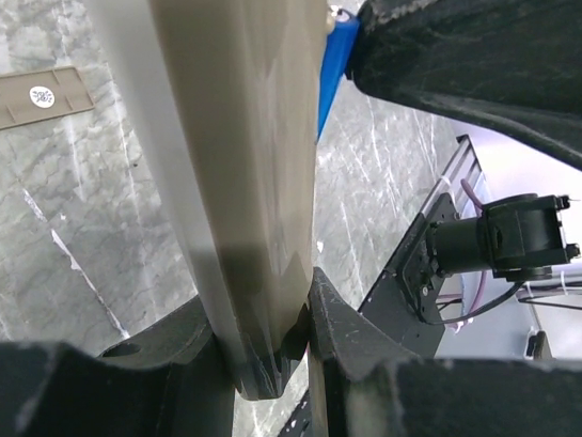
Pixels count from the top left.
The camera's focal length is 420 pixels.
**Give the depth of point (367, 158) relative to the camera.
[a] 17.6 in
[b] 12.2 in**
[a]

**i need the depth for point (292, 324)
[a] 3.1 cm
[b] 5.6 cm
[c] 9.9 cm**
[c]

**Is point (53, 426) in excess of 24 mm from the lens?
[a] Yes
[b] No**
[a]

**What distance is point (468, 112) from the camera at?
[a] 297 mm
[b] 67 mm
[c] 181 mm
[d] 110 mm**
[b]

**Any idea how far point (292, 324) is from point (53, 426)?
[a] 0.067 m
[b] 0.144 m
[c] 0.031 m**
[a]

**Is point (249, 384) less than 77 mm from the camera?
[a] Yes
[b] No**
[b]

